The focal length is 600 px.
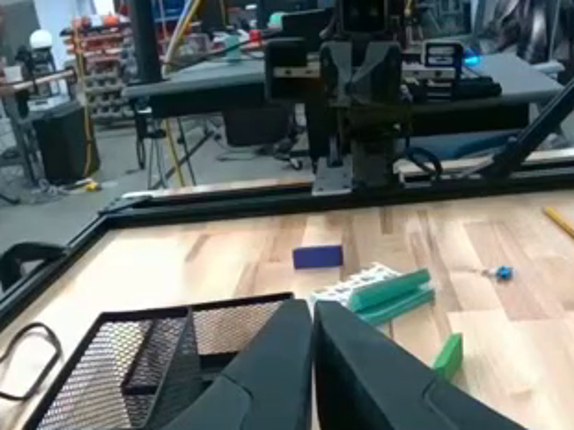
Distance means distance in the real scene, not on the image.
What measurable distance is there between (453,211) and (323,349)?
0.650 metres

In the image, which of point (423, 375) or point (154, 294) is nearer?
point (423, 375)

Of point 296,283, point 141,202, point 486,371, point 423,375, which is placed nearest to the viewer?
point 423,375

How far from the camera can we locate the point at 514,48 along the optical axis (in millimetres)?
2509

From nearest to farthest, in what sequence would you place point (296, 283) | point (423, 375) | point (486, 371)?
point (423, 375)
point (486, 371)
point (296, 283)

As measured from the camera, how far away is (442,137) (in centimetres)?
106.0

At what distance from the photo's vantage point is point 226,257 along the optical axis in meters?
0.667

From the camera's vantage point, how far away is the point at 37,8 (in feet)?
15.265

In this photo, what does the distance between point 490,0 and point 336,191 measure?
7.519 ft

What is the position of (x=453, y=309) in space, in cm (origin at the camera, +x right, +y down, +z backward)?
(14.0, 8.0, -51.4)

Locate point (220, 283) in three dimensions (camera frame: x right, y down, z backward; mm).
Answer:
(-69, 70, -610)

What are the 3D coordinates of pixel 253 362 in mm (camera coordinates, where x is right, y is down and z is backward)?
(-4, 19, -78)

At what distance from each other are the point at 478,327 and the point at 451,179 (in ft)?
1.055

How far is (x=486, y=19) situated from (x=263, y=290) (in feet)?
8.207

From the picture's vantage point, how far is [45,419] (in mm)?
355

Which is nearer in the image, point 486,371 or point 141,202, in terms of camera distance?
point 486,371

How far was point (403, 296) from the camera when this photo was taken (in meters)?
0.534

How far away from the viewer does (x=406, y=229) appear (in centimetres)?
67.5

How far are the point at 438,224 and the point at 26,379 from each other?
1.479 feet

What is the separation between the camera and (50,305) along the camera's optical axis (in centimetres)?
60.9

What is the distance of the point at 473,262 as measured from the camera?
58.3 cm

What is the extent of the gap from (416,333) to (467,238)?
0.185m
